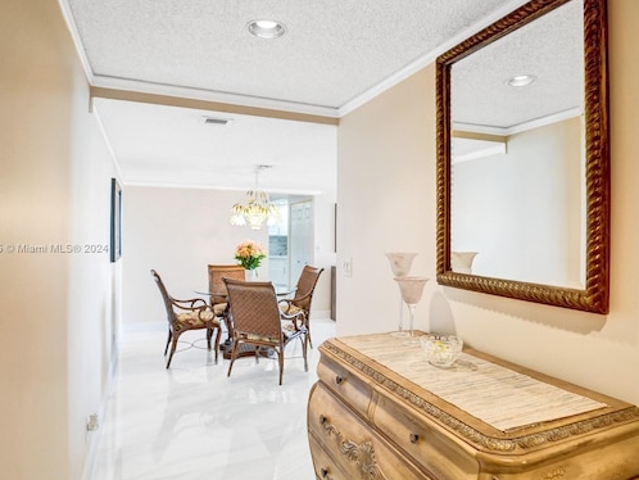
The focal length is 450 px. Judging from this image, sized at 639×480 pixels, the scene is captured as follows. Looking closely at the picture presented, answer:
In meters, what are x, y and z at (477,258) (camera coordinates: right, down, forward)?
(0.64, 0.07, 1.75)

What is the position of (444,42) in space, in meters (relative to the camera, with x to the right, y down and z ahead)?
(0.55, -0.86, 1.92)

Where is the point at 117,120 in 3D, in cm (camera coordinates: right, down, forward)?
(-136, -81, 315)

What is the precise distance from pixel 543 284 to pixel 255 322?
10.9 feet

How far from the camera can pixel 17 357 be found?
49.4 inches

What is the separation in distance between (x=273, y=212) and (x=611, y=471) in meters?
5.39

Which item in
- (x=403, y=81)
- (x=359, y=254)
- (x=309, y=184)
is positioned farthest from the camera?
(x=309, y=184)

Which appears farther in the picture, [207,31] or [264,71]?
[264,71]

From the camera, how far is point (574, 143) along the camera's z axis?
136 centimetres

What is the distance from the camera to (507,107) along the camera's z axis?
1.66 m

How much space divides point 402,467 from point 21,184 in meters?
1.33

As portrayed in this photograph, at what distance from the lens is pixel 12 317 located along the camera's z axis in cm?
121

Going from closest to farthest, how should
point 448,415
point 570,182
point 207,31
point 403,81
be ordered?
point 448,415
point 570,182
point 207,31
point 403,81

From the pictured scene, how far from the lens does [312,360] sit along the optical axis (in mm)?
5057

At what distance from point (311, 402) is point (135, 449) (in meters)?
1.64

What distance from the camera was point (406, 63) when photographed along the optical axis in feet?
7.11

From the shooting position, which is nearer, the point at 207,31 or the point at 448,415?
the point at 448,415

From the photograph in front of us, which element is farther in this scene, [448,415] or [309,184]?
[309,184]

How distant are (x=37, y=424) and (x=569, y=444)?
5.01 ft

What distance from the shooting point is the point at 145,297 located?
22.4 feet

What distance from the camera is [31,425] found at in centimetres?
137

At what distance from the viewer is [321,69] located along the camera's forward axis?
2.30 metres

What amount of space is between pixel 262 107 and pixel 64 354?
5.68 ft
